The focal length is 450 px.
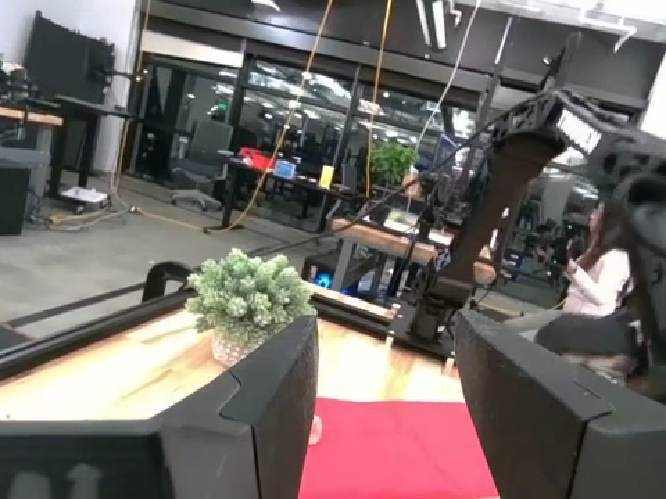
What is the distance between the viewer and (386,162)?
2.71 m

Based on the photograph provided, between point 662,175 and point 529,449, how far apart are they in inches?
13.55

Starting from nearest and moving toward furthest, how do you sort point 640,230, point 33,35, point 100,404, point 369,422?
point 640,230 → point 100,404 → point 369,422 → point 33,35

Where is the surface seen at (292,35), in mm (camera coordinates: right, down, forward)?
(-405, -2134, 4490)

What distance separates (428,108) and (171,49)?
107.88 inches

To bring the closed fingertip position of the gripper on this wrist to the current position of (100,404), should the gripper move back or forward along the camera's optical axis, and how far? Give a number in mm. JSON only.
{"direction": "forward", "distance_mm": 319}

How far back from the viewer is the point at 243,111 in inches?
184.51

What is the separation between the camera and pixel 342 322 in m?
0.80

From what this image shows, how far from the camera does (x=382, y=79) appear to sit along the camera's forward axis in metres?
4.41

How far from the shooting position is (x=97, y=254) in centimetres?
319.6

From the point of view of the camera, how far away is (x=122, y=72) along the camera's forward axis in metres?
4.31

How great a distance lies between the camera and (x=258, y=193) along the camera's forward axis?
462.9 centimetres

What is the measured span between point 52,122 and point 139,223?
1.21 m

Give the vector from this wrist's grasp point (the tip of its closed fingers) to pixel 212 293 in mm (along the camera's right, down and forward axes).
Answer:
(-148, 29, 402)

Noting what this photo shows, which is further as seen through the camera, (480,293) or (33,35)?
(33,35)

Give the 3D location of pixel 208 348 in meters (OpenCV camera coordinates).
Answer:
(-0.162, 0.130, 0.589)

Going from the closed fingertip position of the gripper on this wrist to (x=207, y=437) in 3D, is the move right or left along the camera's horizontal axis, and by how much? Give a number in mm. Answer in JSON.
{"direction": "left", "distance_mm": 25}

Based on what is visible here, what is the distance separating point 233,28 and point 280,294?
15.622 ft

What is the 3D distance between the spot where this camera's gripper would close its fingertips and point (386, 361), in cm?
61.0

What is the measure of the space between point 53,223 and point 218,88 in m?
2.13

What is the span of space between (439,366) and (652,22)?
4.82 metres

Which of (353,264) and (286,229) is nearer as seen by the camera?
(353,264)

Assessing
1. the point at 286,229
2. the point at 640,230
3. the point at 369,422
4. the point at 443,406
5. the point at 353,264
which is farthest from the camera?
the point at 286,229

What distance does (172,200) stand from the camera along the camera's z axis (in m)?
4.95

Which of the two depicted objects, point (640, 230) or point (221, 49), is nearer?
point (640, 230)

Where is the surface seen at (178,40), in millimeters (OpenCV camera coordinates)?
(-1606, -2170, 4703)

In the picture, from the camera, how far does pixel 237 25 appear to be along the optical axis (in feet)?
15.00
